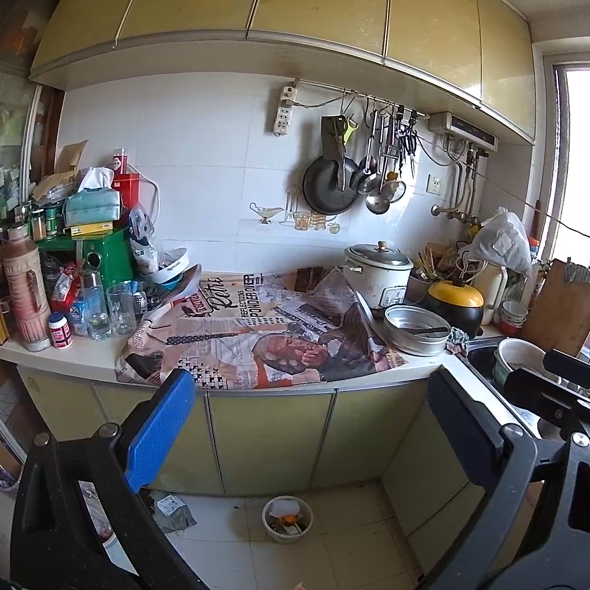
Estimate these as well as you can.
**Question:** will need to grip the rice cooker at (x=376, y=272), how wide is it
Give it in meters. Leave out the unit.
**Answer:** 0.227

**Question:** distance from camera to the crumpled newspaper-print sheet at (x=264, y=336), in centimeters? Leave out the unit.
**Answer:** 78.7

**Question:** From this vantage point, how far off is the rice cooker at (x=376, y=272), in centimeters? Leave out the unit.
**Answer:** 90.0

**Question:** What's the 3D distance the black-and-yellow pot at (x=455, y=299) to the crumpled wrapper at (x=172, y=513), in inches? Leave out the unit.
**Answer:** 53.8

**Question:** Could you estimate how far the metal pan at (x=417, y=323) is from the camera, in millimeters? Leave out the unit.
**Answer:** 942

